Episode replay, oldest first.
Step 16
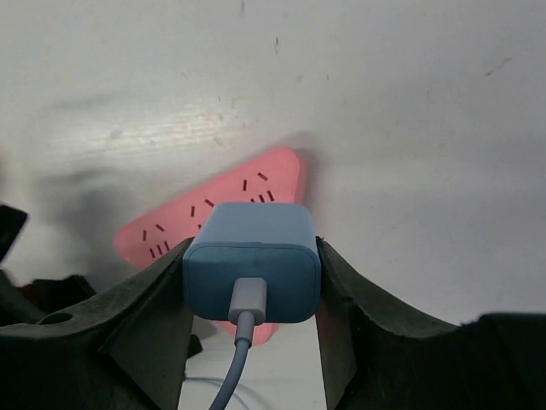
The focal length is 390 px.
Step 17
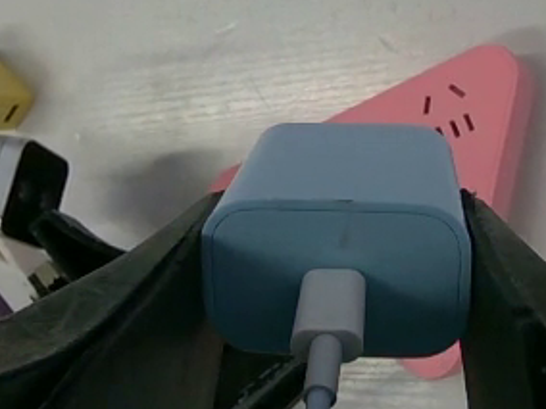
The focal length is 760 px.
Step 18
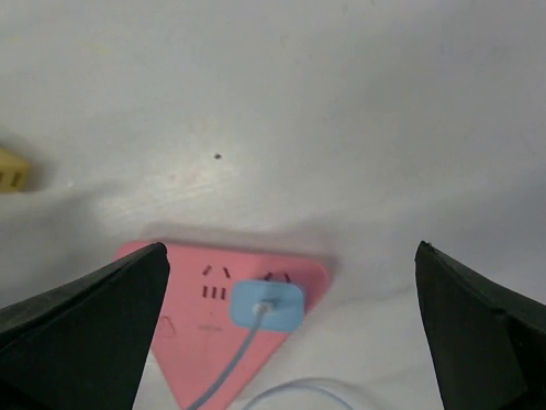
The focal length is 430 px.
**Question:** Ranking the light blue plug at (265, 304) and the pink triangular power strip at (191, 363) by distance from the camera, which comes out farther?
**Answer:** I'd go with the pink triangular power strip.

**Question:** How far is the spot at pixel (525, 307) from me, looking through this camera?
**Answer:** Depth: 87mm.

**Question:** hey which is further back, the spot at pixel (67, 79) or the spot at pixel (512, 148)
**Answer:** It's the spot at pixel (67, 79).

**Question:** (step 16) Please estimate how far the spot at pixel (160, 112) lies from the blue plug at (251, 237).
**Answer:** Around 208mm.

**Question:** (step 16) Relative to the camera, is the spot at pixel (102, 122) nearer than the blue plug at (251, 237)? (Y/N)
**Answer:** N

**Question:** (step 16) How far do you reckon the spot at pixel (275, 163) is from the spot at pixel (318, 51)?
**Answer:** I'd say 87mm.

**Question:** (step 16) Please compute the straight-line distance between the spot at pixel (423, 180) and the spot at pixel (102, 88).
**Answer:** Around 252mm.

